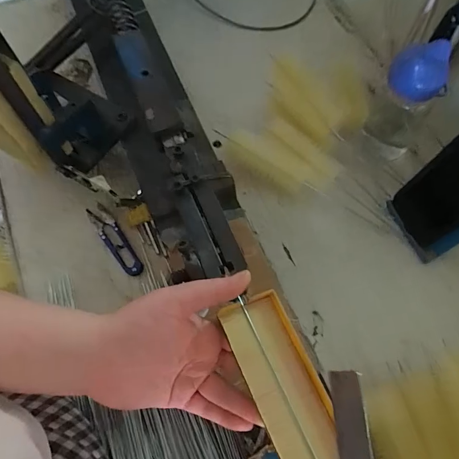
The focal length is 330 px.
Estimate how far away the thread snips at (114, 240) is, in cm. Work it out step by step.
Opposite edges: (96, 211), (139, 276)
Real size ≈ 10.0 cm
Size in the image = √((139 - 96)² + (276 - 211)²) = 78 px
Distance from the camera = focal length × real size / size in the image = 330 × 10.0 / 78 = 42.3 cm
